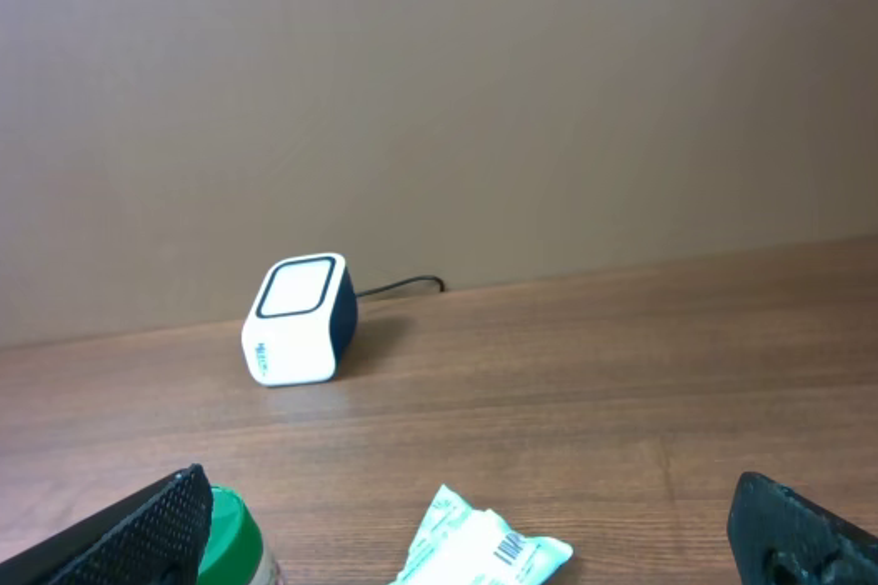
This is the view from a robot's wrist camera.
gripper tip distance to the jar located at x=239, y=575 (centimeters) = 18.8
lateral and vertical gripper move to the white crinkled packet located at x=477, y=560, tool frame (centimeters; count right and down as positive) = [+0.3, +15.8]
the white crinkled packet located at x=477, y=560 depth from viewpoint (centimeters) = 26.6
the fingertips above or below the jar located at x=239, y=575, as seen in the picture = above
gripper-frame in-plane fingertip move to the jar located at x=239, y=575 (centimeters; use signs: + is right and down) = [-10.0, +13.3]
